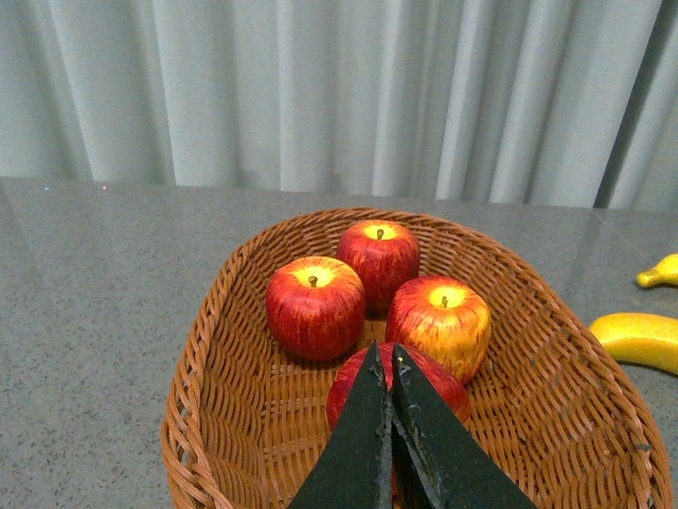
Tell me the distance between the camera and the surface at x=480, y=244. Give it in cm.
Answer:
36.5 centimeters
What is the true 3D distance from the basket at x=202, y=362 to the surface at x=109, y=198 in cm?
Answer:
47.5 centimeters
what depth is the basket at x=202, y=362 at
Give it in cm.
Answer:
22.8 centimeters
